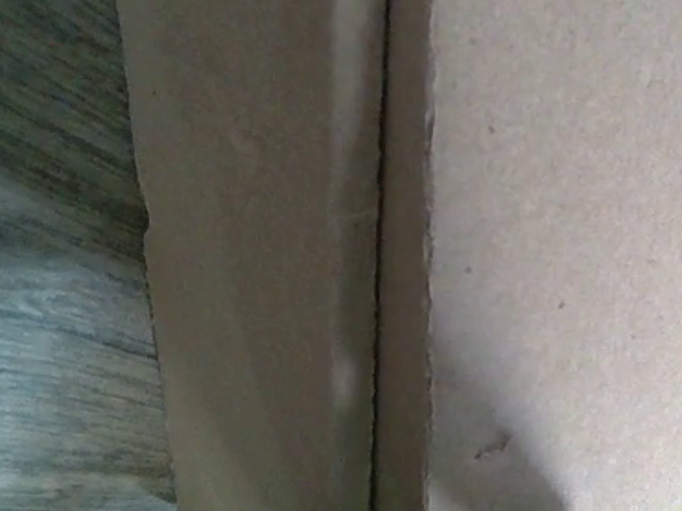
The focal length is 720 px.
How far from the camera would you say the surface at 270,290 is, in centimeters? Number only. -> 8.8
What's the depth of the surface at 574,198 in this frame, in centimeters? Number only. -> 7.5
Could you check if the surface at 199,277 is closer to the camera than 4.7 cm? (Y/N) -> N
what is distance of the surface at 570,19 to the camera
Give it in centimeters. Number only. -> 6.8
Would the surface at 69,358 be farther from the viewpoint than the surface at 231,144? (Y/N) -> Y
